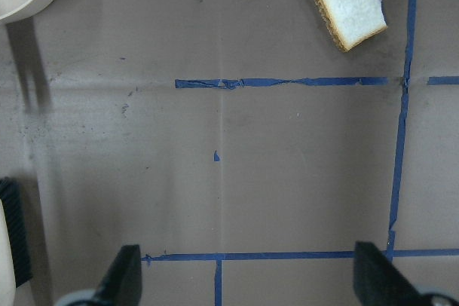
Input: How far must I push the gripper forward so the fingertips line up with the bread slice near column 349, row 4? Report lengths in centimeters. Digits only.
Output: 26.9
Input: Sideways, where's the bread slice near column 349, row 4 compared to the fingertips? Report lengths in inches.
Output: 5.5 right
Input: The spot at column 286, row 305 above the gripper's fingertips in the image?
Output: no
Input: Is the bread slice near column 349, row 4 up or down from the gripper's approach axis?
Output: up
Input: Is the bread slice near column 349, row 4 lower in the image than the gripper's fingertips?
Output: no
